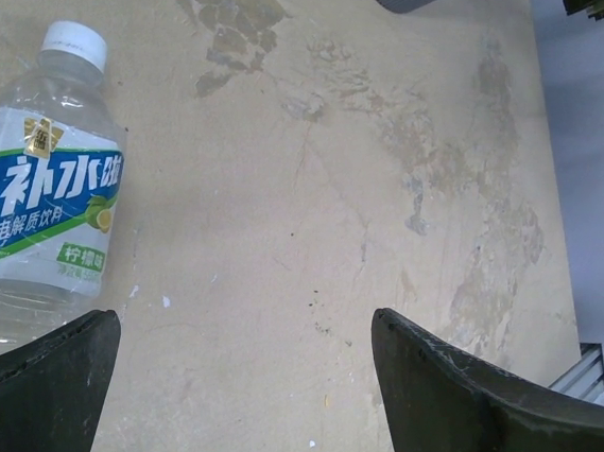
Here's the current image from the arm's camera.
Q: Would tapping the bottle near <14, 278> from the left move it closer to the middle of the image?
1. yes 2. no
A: 1
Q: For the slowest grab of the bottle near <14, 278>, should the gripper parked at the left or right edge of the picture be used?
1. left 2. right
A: 2
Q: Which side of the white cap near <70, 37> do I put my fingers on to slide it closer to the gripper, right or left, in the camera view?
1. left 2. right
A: 1
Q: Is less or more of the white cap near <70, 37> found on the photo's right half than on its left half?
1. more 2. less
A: 2
